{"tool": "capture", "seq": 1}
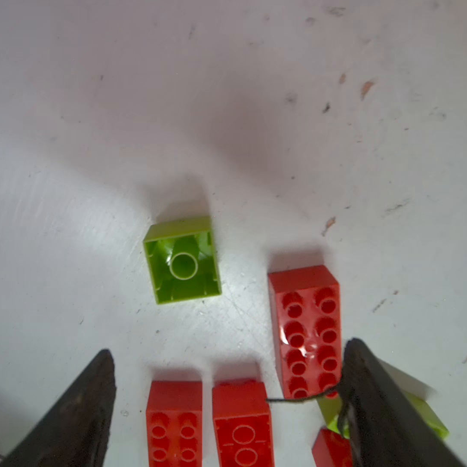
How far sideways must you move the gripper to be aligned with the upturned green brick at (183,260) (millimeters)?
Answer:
Left by 9 mm.
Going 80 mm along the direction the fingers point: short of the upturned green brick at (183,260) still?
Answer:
No.
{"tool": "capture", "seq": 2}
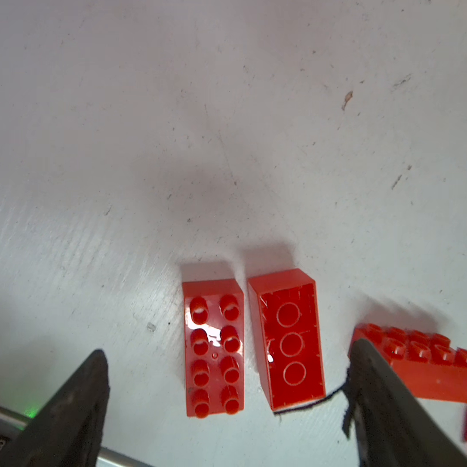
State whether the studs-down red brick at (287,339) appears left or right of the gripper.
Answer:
Right.
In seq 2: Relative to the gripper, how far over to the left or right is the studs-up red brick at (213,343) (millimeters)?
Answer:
Right by 6 mm.
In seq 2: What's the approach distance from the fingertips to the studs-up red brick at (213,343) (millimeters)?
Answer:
About 43 mm.
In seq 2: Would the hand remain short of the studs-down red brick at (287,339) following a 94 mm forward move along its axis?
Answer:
No.
